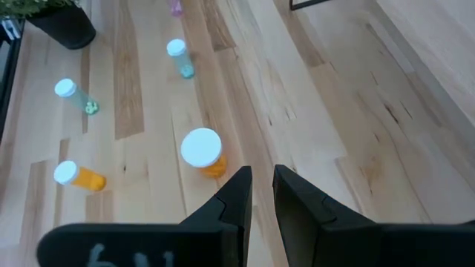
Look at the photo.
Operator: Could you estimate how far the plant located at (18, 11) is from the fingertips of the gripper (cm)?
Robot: 42.2 centimetres
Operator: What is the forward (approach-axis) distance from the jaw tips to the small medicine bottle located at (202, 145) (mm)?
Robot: 147 millimetres
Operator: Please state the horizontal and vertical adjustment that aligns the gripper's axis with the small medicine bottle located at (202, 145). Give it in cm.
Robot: left: 5.3 centimetres, down: 4.7 centimetres
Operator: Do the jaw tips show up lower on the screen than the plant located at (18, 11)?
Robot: yes
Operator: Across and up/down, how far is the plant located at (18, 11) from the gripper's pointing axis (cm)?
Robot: left: 31.2 centimetres, up: 10.0 centimetres
